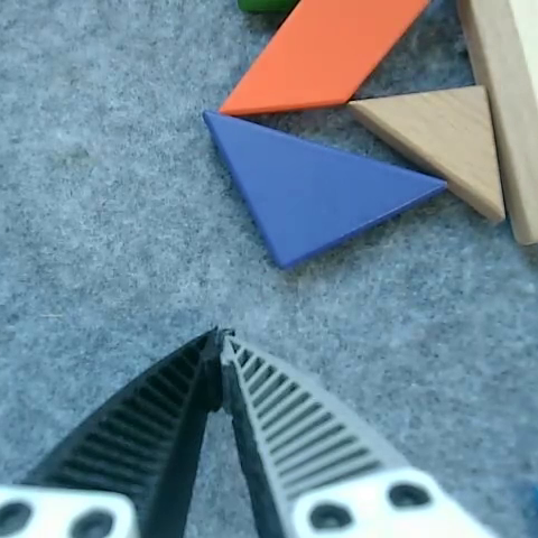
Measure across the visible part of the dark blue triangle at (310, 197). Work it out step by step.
Real size ≈ 3.1 cm
Edge pixels: (290, 266), (326, 145)
Size in pixels = √((326 - 290)² + (266 - 145)²) = 126 px
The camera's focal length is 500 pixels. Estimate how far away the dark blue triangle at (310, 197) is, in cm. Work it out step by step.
Distance = focal length × real size / size in pixels = 500 × 3.1 / 126 = 12.3 cm
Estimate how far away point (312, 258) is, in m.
0.134
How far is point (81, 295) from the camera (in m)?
0.140
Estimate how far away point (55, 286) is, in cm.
14.1
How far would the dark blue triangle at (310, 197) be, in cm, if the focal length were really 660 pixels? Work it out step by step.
Distance = focal length × real size / size in pixels = 660 × 3.1 / 126 = 16.2 cm
